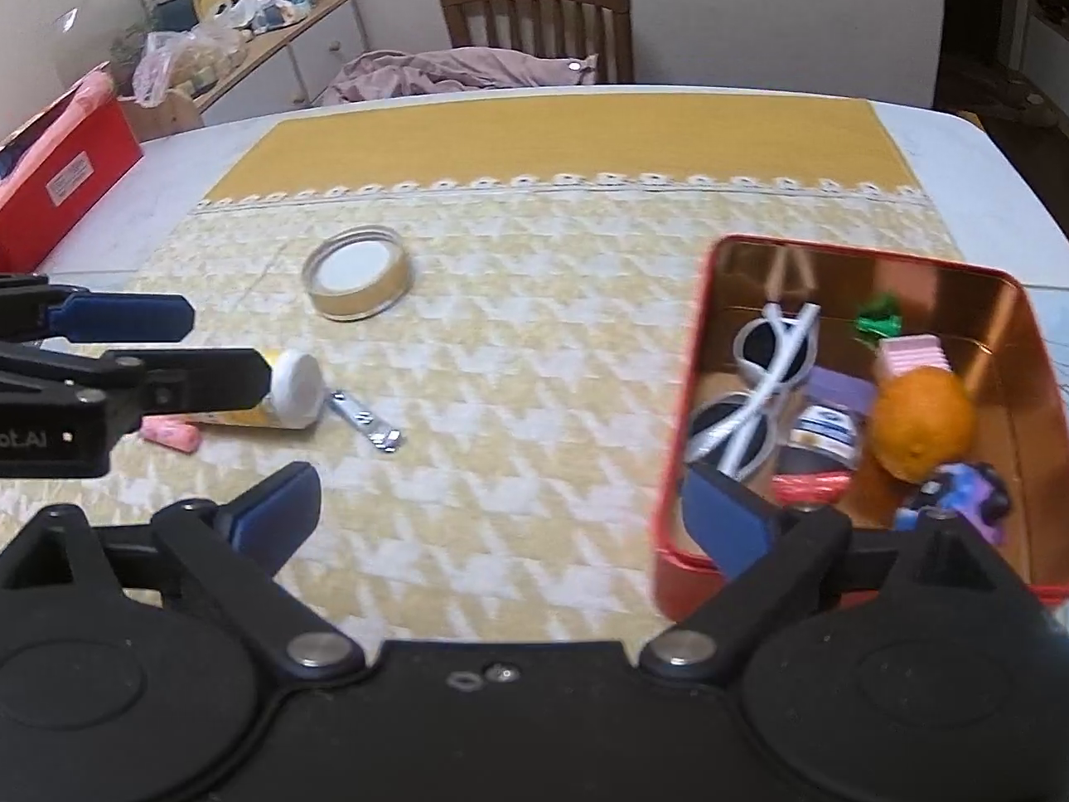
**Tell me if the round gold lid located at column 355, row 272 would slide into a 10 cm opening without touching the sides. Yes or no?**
Yes.

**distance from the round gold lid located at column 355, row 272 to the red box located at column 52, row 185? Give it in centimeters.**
Approximately 53 cm.

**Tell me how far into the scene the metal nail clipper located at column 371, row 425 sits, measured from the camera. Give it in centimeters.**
Approximately 34 cm.

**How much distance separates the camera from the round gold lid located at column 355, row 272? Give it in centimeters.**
Approximately 41 cm.

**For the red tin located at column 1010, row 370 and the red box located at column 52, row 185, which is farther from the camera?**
The red box.

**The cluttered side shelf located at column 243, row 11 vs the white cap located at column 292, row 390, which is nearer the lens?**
The white cap.

